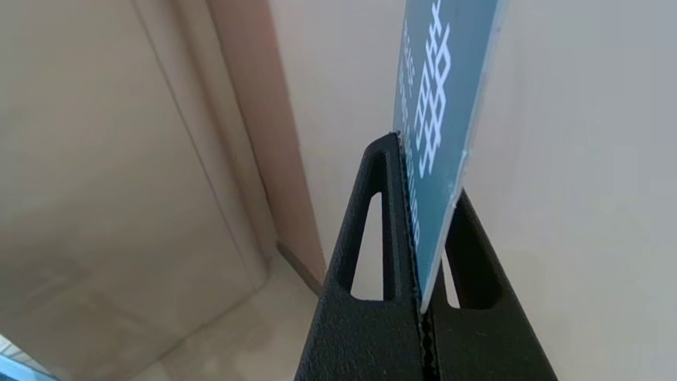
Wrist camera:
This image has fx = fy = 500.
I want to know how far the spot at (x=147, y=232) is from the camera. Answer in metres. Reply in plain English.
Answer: The camera sees the spot at (x=147, y=232) at a depth of 0.842 metres.
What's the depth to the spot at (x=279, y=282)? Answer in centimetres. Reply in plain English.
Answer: The distance from the camera to the spot at (x=279, y=282) is 109.4 centimetres.
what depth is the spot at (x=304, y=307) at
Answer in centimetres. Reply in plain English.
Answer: The distance from the camera to the spot at (x=304, y=307) is 105.1 centimetres.
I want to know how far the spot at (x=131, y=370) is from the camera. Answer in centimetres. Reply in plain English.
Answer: The z-distance from the camera to the spot at (x=131, y=370) is 98.8 centimetres.
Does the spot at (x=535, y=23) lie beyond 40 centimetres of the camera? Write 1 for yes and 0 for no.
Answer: 0
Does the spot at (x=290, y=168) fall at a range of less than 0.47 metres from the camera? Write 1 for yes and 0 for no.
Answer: 0
